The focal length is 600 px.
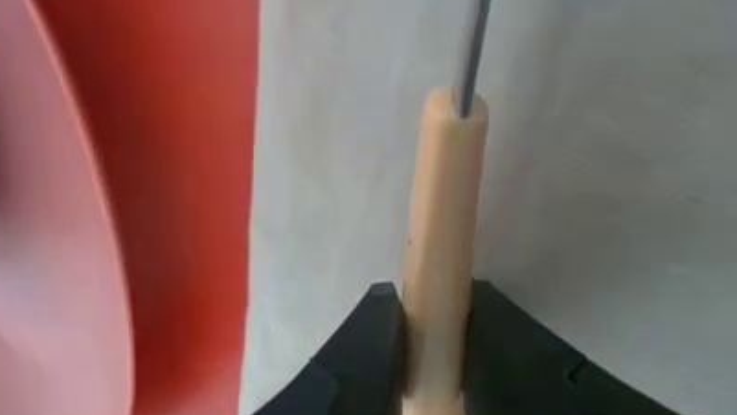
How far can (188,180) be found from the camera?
0.15 m

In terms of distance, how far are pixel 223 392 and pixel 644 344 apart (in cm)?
12.7

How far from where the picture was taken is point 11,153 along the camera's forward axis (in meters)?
0.20

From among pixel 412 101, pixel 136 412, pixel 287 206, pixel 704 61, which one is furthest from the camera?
pixel 136 412

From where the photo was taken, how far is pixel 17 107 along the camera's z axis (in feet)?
0.61

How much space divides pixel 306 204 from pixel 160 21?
5.8cm

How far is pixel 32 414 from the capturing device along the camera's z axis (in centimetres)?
24.7

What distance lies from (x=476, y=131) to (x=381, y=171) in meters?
0.03

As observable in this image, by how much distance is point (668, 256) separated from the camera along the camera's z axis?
8.9cm

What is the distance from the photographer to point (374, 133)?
0.11 meters

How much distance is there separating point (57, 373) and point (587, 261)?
218mm

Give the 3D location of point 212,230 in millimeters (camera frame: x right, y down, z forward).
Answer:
(-40, 6, 157)

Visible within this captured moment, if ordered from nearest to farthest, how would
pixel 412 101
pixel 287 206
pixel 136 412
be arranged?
pixel 412 101 → pixel 287 206 → pixel 136 412

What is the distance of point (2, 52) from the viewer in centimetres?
18.0

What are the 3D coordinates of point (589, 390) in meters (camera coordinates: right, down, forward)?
(0.024, 0.020, 0.064)

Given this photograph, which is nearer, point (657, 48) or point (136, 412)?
point (657, 48)

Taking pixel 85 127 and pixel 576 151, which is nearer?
pixel 576 151

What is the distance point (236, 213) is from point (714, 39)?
11.2 cm

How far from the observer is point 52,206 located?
0.643 feet

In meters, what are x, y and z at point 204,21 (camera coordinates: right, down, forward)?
(-0.037, -0.042, 0.134)

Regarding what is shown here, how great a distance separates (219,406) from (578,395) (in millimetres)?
144

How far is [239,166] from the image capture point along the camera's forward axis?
0.14 m

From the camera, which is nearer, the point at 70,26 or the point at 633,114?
the point at 633,114
